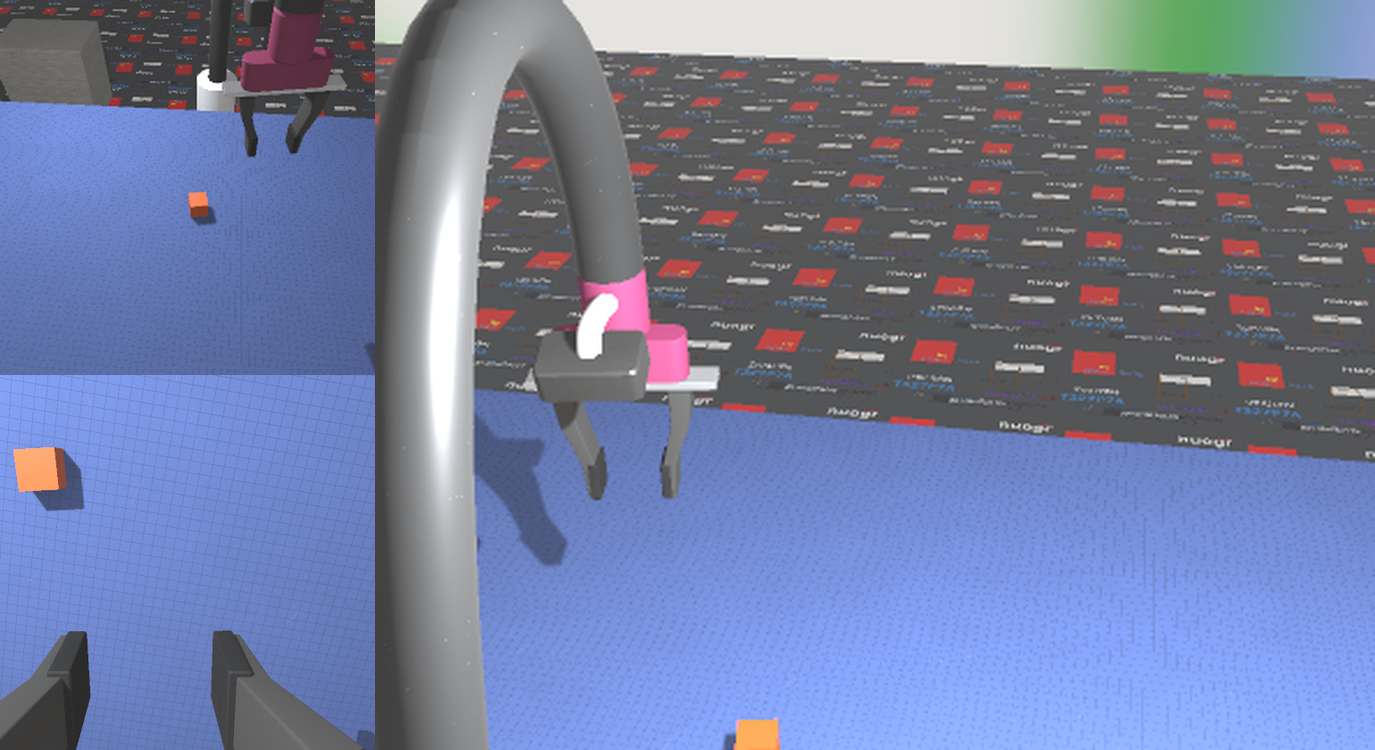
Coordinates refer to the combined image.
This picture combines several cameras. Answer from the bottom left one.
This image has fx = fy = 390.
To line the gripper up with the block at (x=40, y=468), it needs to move 0.076 m left.
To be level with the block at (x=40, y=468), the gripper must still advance 0.159 m.
